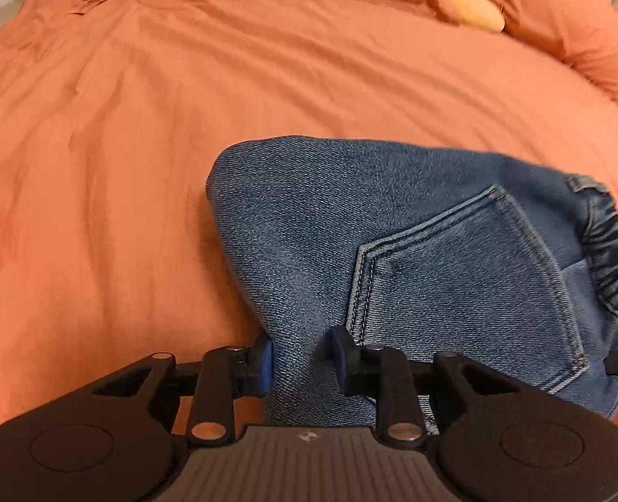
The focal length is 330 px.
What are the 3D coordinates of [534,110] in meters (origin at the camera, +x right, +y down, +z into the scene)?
(0.318, -0.200, 0.360)

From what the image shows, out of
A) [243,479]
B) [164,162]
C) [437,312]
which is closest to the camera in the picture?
[243,479]

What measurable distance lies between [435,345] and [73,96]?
1.110ft

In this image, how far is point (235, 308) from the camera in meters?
0.166

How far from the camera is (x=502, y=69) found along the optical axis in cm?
40.9

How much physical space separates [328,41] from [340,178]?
0.271m

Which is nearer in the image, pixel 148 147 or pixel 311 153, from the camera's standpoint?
pixel 311 153

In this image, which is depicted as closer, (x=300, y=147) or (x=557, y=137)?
(x=300, y=147)

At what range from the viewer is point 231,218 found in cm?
14.7

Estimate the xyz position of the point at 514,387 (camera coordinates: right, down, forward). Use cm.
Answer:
(5.3, 3.5, 6.9)

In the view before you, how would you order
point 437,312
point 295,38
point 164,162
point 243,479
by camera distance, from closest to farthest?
point 243,479 < point 437,312 < point 164,162 < point 295,38

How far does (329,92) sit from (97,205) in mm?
216

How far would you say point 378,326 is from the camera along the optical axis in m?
0.142

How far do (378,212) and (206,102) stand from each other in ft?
0.578

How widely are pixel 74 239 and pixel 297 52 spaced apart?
0.913 ft

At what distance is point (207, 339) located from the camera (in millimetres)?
155

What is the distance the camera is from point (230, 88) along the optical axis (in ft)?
0.838

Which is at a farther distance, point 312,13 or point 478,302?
point 312,13

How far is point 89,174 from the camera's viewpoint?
0.186 m

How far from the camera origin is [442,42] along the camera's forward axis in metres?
0.404

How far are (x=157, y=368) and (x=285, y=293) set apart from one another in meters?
0.065

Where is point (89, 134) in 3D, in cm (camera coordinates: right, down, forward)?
(-16.7, -8.9, 20.2)

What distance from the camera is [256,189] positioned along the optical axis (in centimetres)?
15.0
